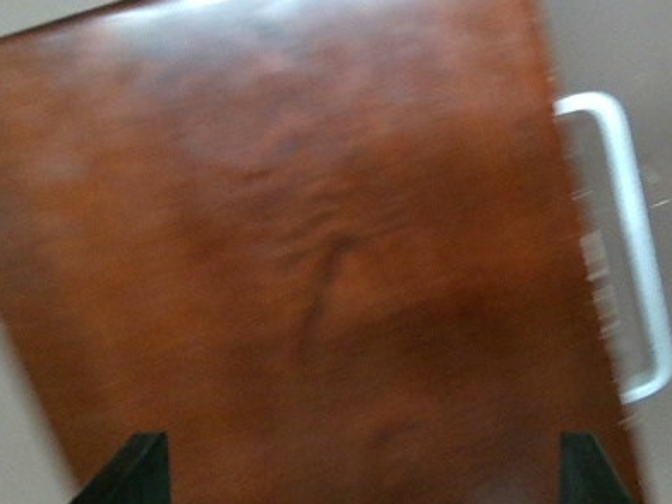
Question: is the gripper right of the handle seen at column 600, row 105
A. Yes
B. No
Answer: B.

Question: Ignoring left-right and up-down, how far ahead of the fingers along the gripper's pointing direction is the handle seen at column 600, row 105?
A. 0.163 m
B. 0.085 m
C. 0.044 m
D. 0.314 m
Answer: D.

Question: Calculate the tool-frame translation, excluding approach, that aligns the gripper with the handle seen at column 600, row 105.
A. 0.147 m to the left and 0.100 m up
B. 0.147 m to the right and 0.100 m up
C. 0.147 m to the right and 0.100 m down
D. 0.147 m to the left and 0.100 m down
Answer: B.

